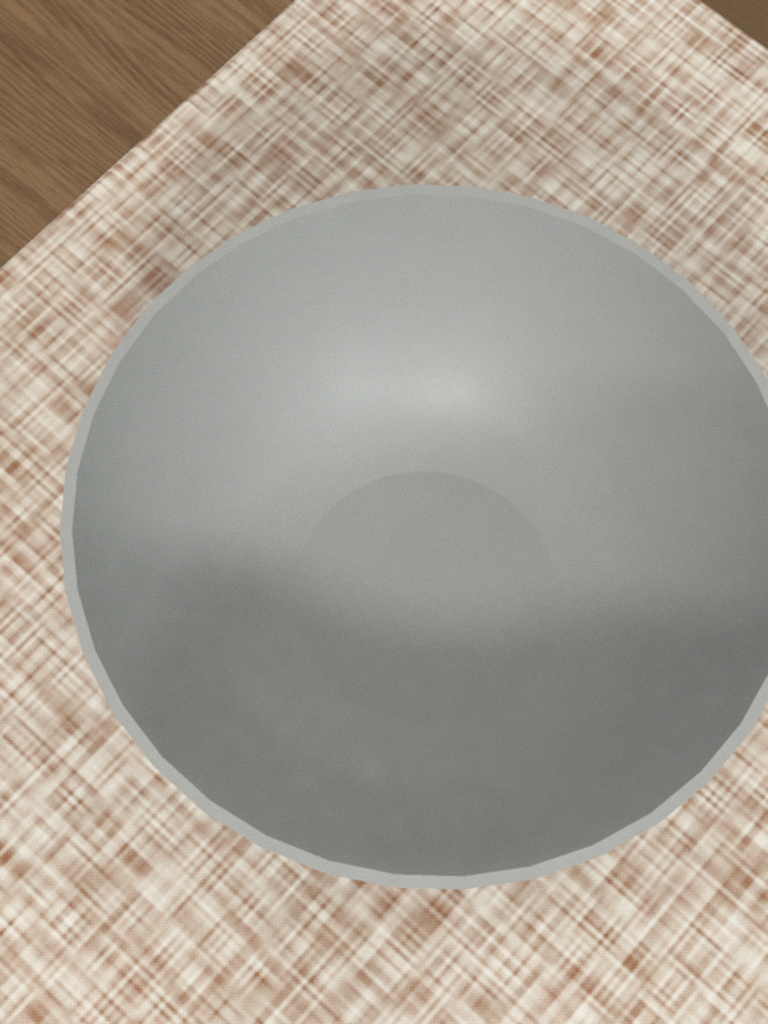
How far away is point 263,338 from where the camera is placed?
0.493 meters

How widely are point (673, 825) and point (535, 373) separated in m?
0.133

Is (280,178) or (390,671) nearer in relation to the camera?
(390,671)

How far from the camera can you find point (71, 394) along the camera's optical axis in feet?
1.731

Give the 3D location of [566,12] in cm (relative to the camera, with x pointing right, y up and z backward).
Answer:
(6.0, 16.3, -57.7)

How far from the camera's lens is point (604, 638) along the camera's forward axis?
49.5 cm

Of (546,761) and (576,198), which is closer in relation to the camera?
(546,761)

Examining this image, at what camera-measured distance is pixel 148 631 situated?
0.465 m

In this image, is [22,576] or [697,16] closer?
[22,576]

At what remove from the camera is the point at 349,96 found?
0.565 meters

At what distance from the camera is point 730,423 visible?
46.9 cm

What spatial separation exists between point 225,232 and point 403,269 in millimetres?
79

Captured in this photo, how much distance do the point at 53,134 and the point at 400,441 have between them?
111.4 centimetres

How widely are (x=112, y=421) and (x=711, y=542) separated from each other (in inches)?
6.43

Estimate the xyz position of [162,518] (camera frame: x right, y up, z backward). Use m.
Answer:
(-0.060, -0.002, -0.482)

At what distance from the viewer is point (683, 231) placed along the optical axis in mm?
550

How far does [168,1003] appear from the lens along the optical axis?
468 mm
